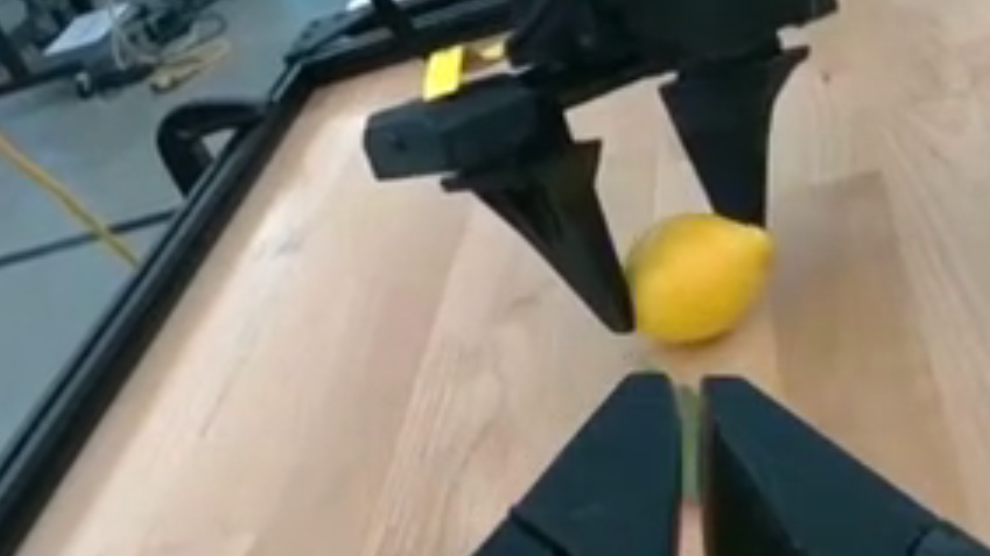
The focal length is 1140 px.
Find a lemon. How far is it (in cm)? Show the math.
Location: (701, 257)
Endpoints: (627, 279), (764, 279)
Apparent size = 764 - 627 = 137 px
Actual size ≈ 4.7 cm
Distance from the camera = focal length * actual size / apparent size = 1140 * 4.7 / 137 = 39.1 cm
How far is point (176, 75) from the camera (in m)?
4.064
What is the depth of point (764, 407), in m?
0.098
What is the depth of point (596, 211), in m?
0.369
